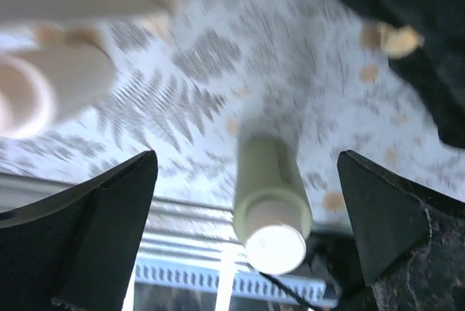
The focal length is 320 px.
> Does aligning the hand with the cylinder involve moving right? True or false?
True.
> Robot, how far forward along the gripper's pointing direction is the cylinder from your fingertips? Answer in centimetres.
4.7cm.
